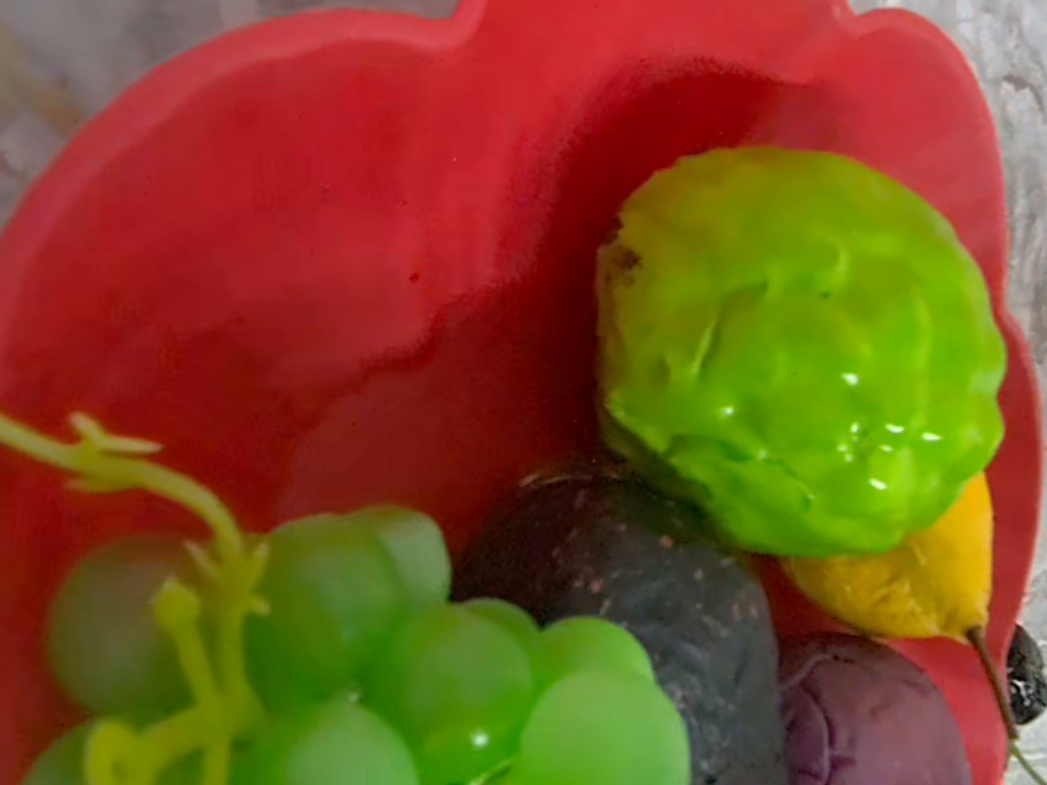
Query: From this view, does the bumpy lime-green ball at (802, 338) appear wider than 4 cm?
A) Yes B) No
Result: A
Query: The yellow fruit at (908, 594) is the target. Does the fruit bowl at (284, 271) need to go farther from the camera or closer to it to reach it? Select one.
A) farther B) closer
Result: A
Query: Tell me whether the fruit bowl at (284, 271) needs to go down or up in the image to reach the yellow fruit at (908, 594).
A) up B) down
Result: B
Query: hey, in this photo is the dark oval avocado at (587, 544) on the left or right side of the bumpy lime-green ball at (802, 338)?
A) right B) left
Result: B
